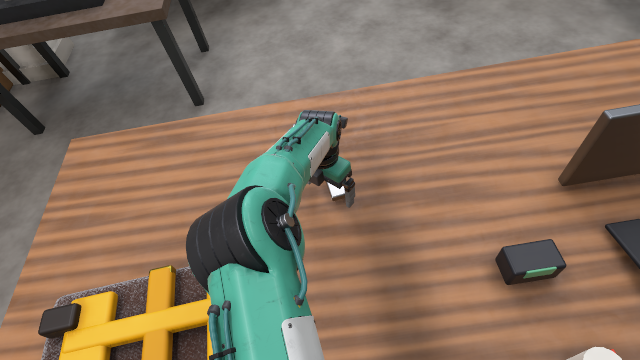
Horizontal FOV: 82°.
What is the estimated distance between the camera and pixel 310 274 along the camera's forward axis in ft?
2.616

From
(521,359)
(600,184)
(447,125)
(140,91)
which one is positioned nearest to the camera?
(521,359)

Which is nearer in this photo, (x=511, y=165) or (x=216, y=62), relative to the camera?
(x=511, y=165)

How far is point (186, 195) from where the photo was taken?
96.3 centimetres

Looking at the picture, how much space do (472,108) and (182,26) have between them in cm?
278.4

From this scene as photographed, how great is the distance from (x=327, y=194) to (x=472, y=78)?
570mm

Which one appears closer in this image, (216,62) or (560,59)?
(560,59)

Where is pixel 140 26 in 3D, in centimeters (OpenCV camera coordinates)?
(-152.0, -130.0, 315.0)

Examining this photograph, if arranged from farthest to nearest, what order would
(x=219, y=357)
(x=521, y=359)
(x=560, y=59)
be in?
(x=560, y=59) > (x=521, y=359) > (x=219, y=357)

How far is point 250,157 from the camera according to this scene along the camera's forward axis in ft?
3.324

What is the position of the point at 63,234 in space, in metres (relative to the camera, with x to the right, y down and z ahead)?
(-0.647, 0.137, 0.938)

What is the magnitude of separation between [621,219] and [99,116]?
9.160 ft

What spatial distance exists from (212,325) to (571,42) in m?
2.850

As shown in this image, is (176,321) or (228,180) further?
(228,180)

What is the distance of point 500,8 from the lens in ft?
8.803

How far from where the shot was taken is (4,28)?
1.967 m

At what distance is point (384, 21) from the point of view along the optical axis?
2.763 metres

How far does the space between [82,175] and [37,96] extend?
2281 mm

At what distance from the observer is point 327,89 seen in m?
2.399

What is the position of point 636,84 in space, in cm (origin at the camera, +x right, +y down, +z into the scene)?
(85.0, -25.6, 99.9)

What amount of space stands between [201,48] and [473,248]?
2.596 metres

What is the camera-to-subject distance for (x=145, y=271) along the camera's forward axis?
0.849 meters

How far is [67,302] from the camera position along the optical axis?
0.778 meters
